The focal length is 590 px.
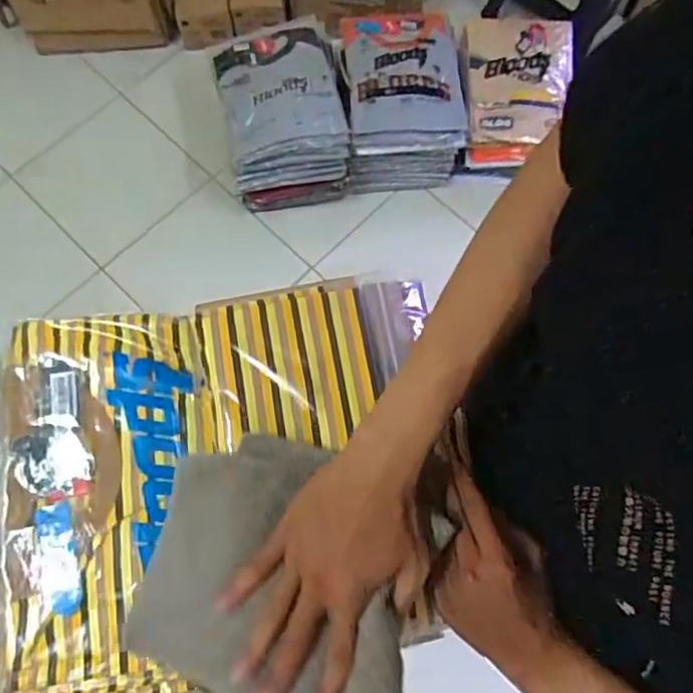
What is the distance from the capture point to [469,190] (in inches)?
63.84

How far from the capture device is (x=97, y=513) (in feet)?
1.511

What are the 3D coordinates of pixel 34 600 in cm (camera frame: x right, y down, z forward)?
(-23.5, 19.1, 44.0)

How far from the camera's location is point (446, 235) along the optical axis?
1.635 m

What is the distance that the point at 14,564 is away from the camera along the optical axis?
1.458ft

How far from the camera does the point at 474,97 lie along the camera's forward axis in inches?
60.12

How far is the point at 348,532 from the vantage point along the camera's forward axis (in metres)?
0.396

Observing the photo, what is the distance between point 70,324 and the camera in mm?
509

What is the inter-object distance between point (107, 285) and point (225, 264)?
0.323m

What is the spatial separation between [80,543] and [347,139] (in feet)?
3.906

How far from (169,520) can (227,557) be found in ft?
0.200

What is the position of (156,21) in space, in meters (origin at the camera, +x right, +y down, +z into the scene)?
(-0.548, -0.934, 1.730)

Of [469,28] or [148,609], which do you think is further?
[469,28]

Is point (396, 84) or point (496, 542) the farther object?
point (396, 84)

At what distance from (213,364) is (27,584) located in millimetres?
216

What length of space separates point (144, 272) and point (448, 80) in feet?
2.954

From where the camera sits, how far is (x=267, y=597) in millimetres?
414

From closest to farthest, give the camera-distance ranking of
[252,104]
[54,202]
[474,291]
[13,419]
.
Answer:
[474,291] → [13,419] → [252,104] → [54,202]

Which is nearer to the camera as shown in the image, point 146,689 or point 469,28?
point 146,689

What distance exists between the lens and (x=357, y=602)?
39.7cm

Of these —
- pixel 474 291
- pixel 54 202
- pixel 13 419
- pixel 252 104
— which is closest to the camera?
pixel 474 291

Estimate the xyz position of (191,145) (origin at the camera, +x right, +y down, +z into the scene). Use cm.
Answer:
(-47.8, -61.9, 184.3)

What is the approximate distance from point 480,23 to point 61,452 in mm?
1525
